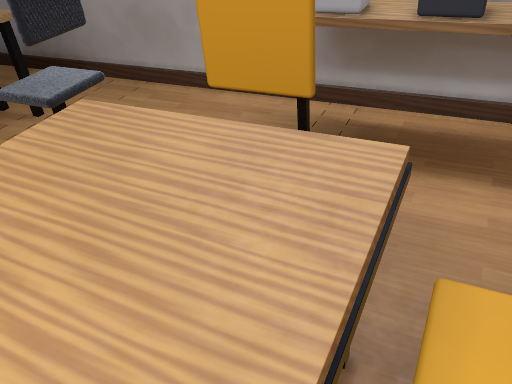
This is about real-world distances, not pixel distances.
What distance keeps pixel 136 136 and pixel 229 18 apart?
0.54 meters

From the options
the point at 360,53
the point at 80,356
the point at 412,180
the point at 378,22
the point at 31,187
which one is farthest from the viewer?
the point at 360,53

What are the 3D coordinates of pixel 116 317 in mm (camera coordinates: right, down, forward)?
(-254, 228, 826)

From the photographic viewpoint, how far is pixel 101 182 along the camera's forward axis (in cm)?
121.2

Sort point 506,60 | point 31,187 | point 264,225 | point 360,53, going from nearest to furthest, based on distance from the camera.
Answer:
1. point 264,225
2. point 31,187
3. point 506,60
4. point 360,53

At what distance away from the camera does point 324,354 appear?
729 millimetres

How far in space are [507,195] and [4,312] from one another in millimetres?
2230

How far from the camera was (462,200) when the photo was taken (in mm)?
2252

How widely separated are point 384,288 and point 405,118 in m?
1.55

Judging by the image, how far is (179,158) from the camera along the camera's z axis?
128.5 centimetres

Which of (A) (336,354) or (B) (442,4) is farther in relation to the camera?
(B) (442,4)

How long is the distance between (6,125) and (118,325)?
3.18 m

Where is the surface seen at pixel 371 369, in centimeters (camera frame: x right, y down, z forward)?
(39.1, 60.1, 153.7)

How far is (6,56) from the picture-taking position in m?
4.60

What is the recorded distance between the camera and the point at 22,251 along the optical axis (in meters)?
1.00

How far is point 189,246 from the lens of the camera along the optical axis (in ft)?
3.19

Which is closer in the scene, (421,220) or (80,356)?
(80,356)

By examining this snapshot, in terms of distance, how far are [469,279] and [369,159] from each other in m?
0.95

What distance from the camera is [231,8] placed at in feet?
5.09

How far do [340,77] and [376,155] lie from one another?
2140 millimetres

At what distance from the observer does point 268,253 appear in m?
0.93

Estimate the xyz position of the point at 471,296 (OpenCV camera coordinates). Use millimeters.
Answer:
(542, 263, 1142)

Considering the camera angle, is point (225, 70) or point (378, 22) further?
point (378, 22)
